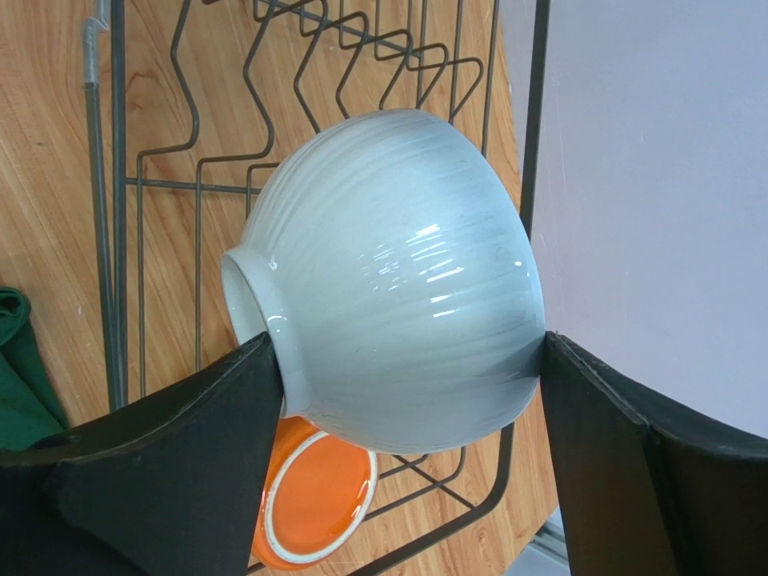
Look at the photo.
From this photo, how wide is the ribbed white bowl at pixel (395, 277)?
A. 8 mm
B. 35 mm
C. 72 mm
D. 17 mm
C.
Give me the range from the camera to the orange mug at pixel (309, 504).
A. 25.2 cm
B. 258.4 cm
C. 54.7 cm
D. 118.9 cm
A.
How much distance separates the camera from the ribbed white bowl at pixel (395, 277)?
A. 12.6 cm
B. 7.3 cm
A.
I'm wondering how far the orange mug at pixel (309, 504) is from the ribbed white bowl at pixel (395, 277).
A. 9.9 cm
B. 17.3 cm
B.
